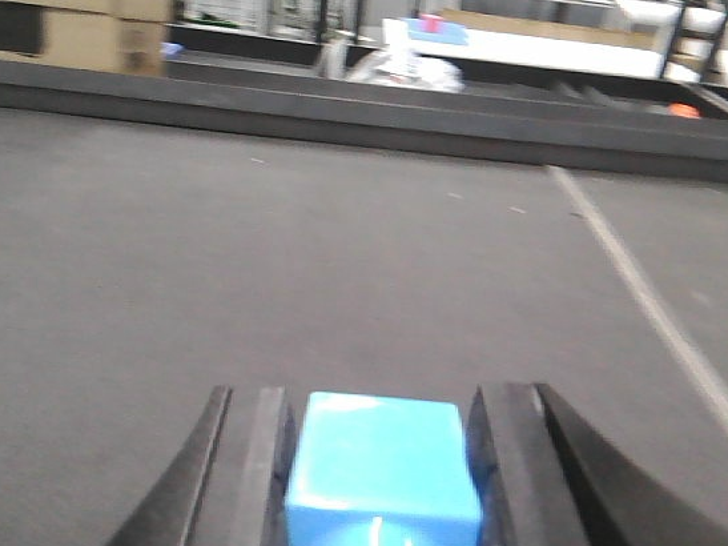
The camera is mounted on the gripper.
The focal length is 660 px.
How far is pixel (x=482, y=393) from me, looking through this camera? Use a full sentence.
In camera coordinates, pixel (x=482, y=393) has a depth of 0.120m.

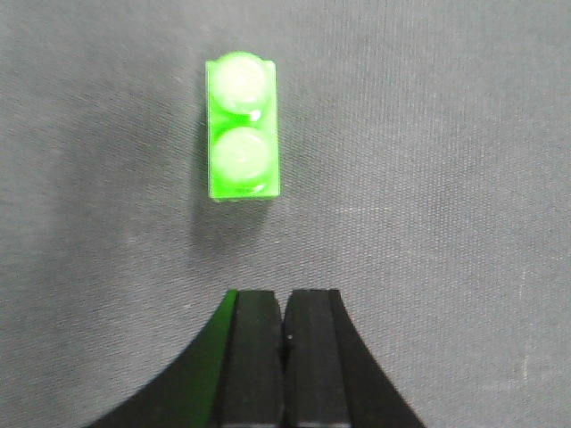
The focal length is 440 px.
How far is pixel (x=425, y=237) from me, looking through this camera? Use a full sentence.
In camera coordinates, pixel (x=425, y=237) has a depth of 0.230m.

